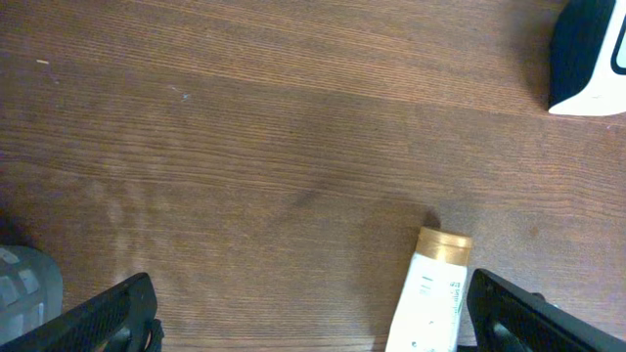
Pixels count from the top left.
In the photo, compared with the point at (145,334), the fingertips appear higher.
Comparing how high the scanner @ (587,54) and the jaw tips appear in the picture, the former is higher.
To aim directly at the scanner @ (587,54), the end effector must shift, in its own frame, up.
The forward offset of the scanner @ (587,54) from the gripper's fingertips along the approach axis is 24.8 cm.
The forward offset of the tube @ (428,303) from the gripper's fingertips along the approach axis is 13.7 cm.
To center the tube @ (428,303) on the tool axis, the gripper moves 10.5 cm right and 15.9 cm down.
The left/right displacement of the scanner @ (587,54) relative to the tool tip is 25.9 cm right.
